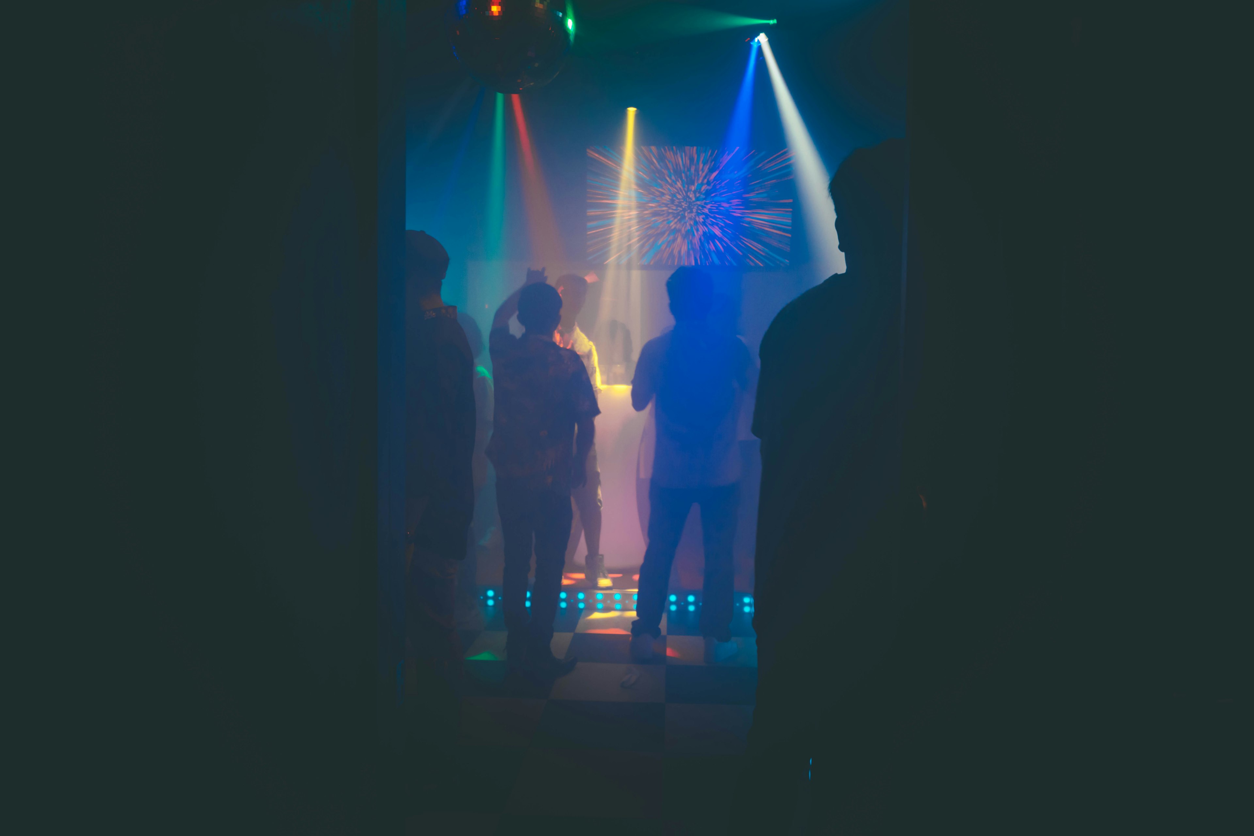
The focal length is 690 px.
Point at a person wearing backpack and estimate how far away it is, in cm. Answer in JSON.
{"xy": [691, 459], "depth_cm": 287.9}
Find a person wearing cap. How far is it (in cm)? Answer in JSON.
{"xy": [435, 478], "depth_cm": 270.1}
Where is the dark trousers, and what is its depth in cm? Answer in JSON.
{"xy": [549, 554], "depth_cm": 307.0}
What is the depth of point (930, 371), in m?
1.69
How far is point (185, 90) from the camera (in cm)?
158.8
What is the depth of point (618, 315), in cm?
285.4
